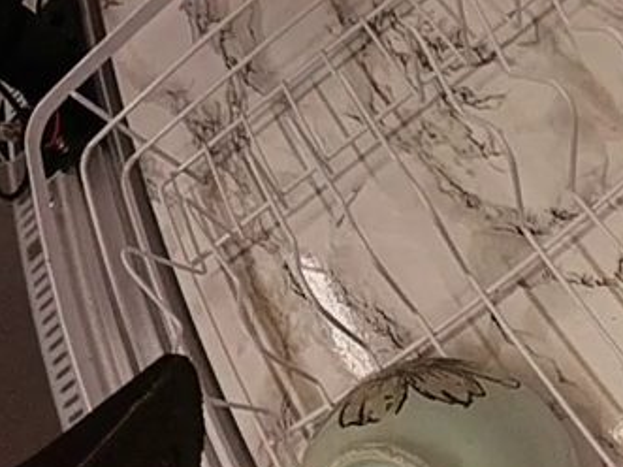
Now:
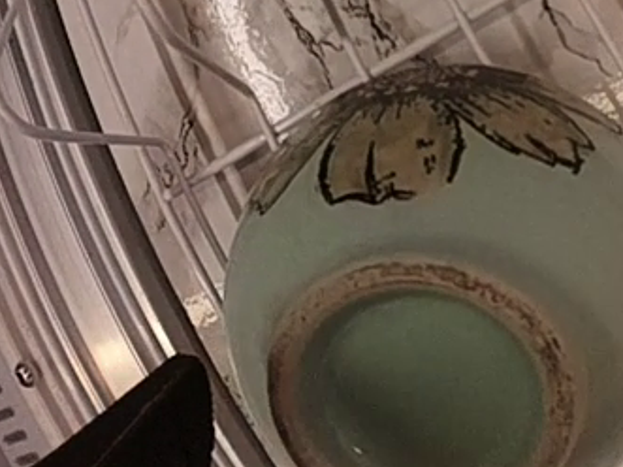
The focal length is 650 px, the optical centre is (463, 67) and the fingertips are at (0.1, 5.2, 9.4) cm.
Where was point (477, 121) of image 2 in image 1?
[417, 385]
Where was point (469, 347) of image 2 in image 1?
out of view
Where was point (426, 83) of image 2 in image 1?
[402, 370]
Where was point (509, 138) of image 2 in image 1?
[431, 392]
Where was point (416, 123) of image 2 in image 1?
[387, 388]
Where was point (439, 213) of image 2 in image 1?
[388, 427]
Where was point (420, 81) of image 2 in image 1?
[400, 369]
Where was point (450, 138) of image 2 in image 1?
[401, 393]
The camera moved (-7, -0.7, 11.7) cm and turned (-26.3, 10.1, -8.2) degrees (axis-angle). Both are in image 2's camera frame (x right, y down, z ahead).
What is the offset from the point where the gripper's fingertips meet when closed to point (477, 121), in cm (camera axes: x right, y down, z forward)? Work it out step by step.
Match in image 1: (417, 385)
Lens distortion: significant, but it mostly cancels in the depth
Corrected for the turn = (417, 385) rotated by (26.3, -10.1, 8.2) degrees = (287, 52)
Disparity in x = 287 − 477 = -190 px
Pixels from centre = 287 − 463 = -176 px
Depth = (focal length × move right − pixels from centre × move ahead) ÷ disparity = (650 × (-7) − (-176) × 11.7) ÷ (-190) = (-4550 − (-2059.2)) ÷ (-190) = -2490.8 ÷ (-190) = 13.1 cm
Right of the camera = (x − centre x) × depth ÷ focal length = (477 − 463) × 13.1 ÷ 650 = 0.3 cm
Down from the camera = (y − centre y) × depth ÷ focal length = (121 − 67) × 13.1 ÷ 650 = 1.1 cm
From the fingertips = (right, down, depth) − fingertips = (0.3, 1.1, 13.1) − (0.1, 5.2, 9.4) = (0.2, -4.1, 3.7) cm
Between the fingers? no
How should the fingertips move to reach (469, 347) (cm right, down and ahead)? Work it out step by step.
Match in image 1: out of view, so can't triangulate
Depth by eye ≈ 9.5 cm
Right of the camera ≈ 0.1 cm
Down from the camera ≈ 4.4 cm
From the fingertips = (right, down, depth) − fingertips = (0.1, 4.4, 9.5) − (0.1, 5.2, 9.4) = (0.0, -0.8, 0.1) cm
Between the fingers? yes
